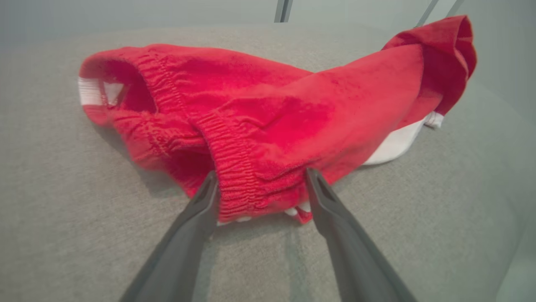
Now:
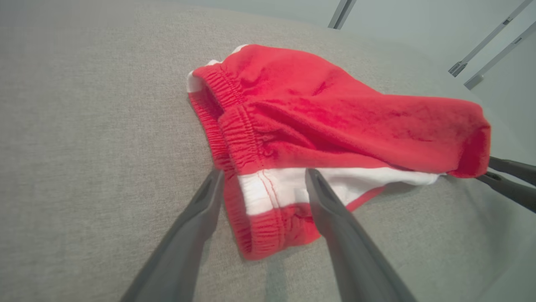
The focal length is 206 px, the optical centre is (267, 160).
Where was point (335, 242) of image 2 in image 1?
on the gripper
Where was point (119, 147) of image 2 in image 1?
out of view
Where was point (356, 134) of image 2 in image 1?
[277, 150]
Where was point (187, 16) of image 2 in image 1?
[73, 41]
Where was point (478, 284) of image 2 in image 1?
[486, 282]
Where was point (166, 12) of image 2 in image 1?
[45, 43]
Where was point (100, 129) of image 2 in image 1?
out of view
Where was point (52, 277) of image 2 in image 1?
out of view
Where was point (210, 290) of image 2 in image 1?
out of view
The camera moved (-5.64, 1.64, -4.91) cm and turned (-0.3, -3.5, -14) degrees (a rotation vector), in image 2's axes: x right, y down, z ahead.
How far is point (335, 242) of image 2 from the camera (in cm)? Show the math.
Same point in image 1: it moves with the camera, so can't triangulate
Depth by eye: about 7.1 cm
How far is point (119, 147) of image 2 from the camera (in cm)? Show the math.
Same point in image 1: out of view, so can't triangulate
Depth by eye: about 14.1 cm
